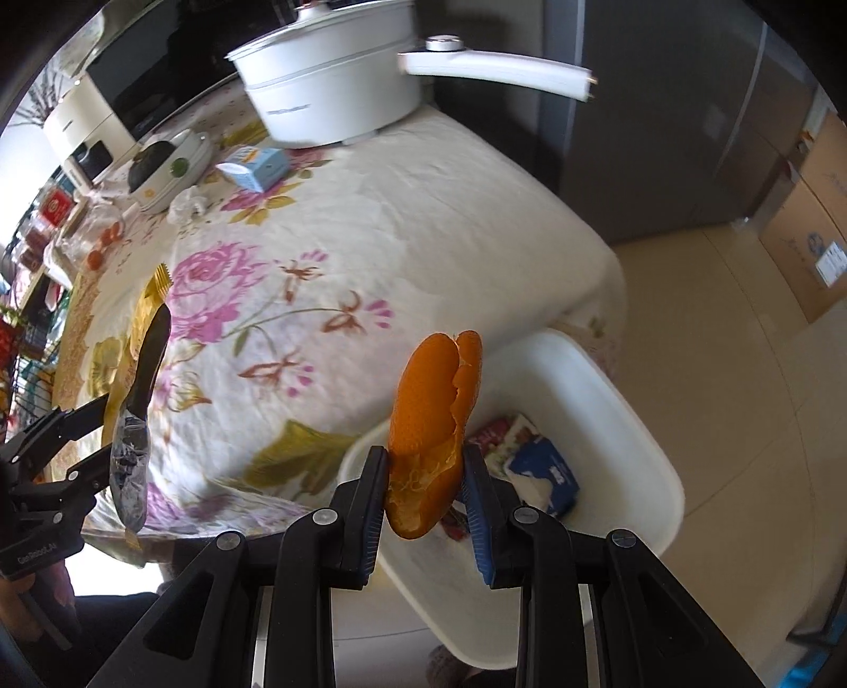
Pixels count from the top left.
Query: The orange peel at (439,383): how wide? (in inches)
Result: roughly 1.1in
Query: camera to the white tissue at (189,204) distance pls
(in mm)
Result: Roughly 291mm from the viewpoint.
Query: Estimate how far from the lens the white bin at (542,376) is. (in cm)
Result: Its depth is about 30.1cm.
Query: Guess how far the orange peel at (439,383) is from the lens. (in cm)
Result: Roughly 12.4cm from the viewpoint.
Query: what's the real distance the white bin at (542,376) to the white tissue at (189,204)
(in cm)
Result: About 46.5cm.
